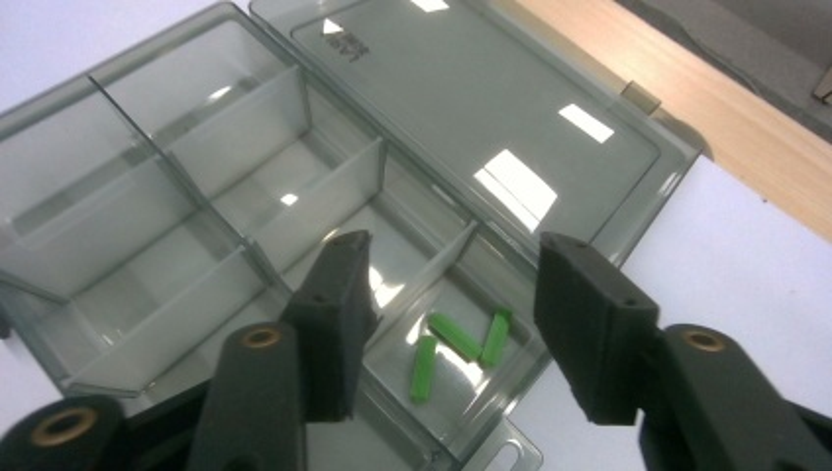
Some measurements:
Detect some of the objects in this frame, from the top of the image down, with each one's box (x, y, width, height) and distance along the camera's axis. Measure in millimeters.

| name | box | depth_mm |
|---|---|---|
| clear plastic organizer box | [0, 6, 616, 463] | 168 |
| green plastic block | [481, 308, 31, 59] | 171 |
| green plastic block | [428, 314, 55, 47] | 174 |
| green plastic block | [410, 336, 28, 68] | 165 |

